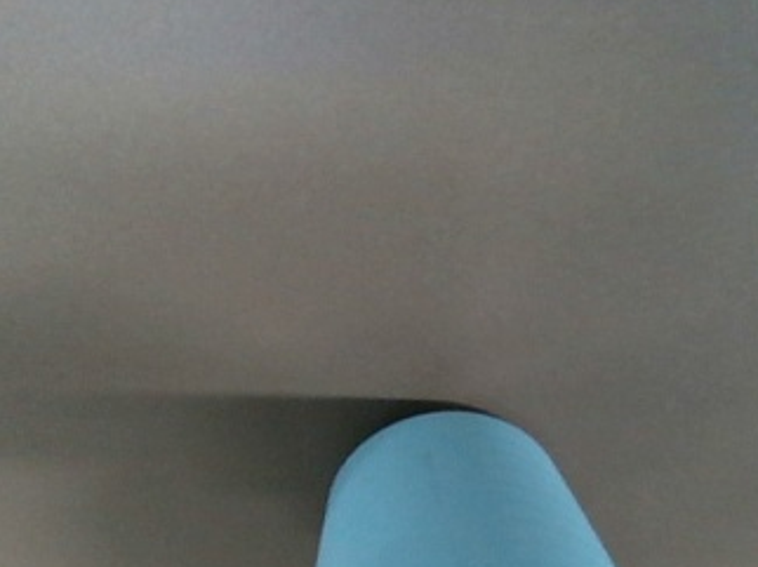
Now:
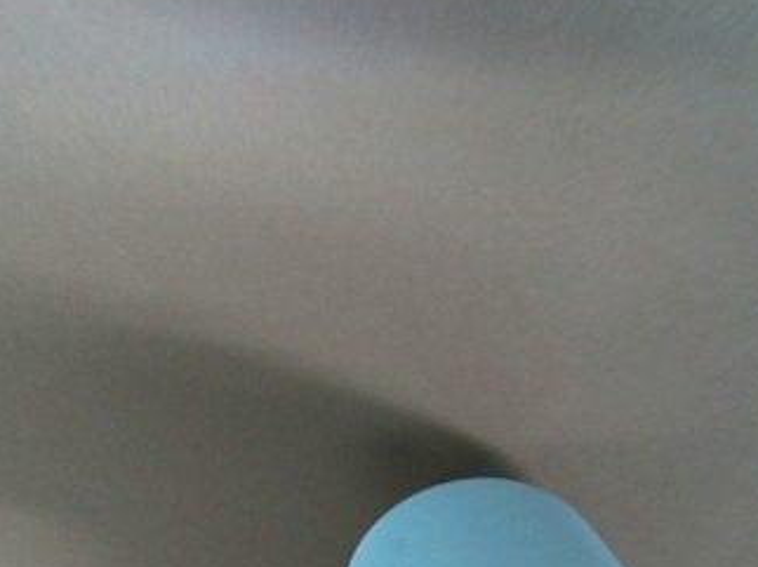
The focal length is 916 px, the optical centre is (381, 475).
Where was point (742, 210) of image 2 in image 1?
[659, 36]
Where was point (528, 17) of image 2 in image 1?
out of view
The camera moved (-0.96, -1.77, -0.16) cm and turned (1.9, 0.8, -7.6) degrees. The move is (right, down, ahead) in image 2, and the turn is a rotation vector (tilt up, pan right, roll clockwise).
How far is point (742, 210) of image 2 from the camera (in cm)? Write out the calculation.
Match in image 1: (659, 36)
Lens distortion: small
Corrected for the turn = (659, 36) rotated by (-1.9, -0.8, 7.6) degrees = (694, 113)
Shift in y = 113 - 210 = -97 px
Pixels from centre = 113 - 475 = -362 px
Depth = (focal length · move down - pixels from centre · move ahead) / shift = (916 · (-1.77) - (-362) · (-0.16)) / (-97) = (-1621.32 - 57.92) / (-97) = -1679.24 / (-97) = 17.3 cm
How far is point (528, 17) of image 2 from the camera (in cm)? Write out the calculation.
Match in image 1: out of view, so can't triangulate
Depth ≈ 15.1 cm
